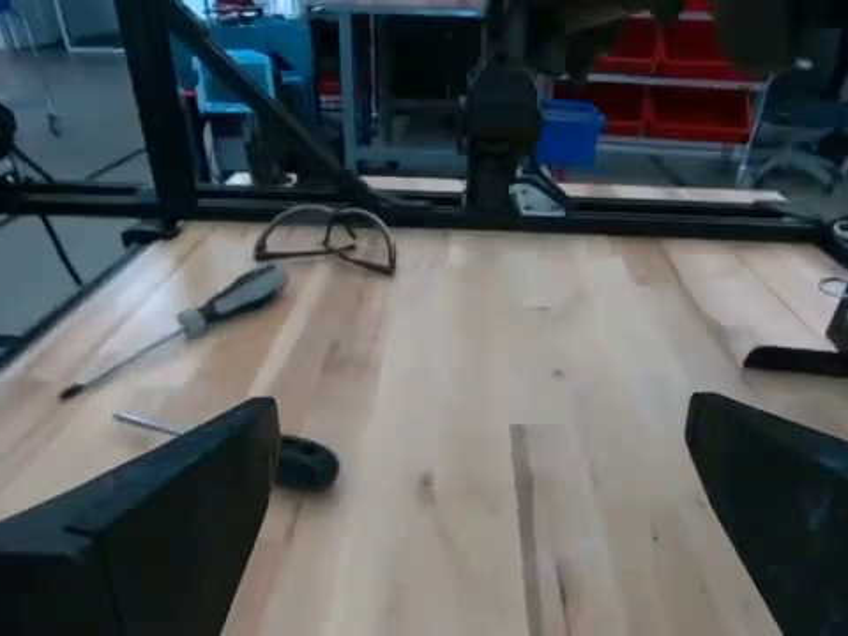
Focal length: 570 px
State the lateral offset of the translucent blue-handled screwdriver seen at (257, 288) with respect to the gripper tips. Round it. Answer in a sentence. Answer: The left/right displacement of the translucent blue-handled screwdriver seen at (257, 288) relative to the tool tip is 15 centimeters to the left.
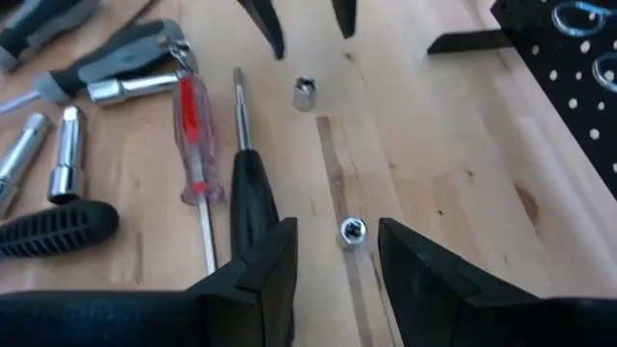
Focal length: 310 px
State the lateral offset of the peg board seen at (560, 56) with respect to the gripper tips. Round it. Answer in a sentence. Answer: The left/right displacement of the peg board seen at (560, 56) relative to the tool tip is 16 centimeters to the right.
